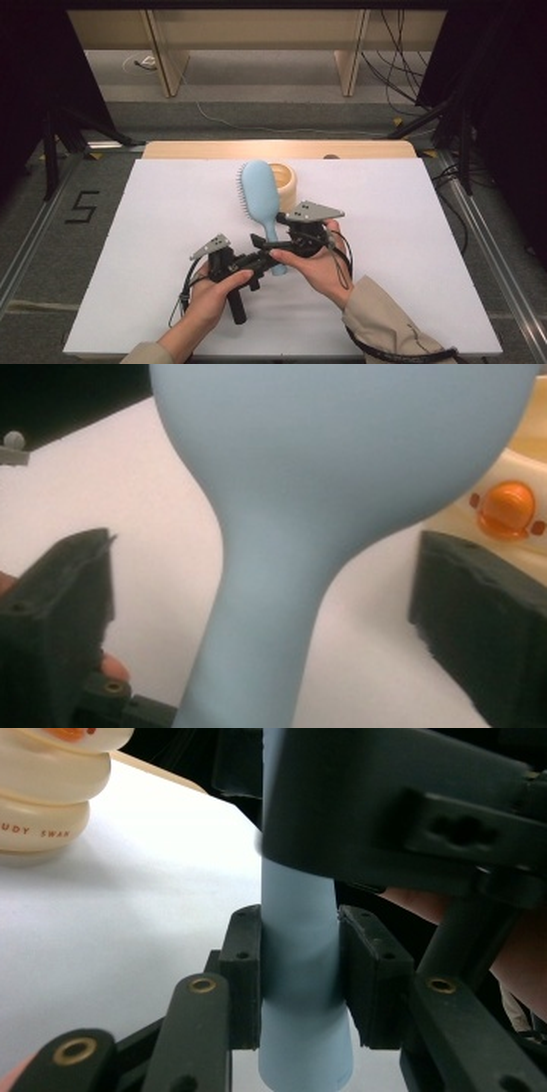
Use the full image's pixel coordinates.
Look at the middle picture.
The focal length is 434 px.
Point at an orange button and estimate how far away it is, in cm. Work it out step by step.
Pixel: (505, 508)
Edge pixels: (505, 482), (505, 539)
Apparent size = 539 - 482 = 57 px
Real size: about 2.1 cm
Depth = focal length * real size / apparent size = 434 * 2.1 / 57 = 16.0 cm
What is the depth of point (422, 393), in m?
0.066
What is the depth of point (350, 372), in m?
0.065
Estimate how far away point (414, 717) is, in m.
0.190
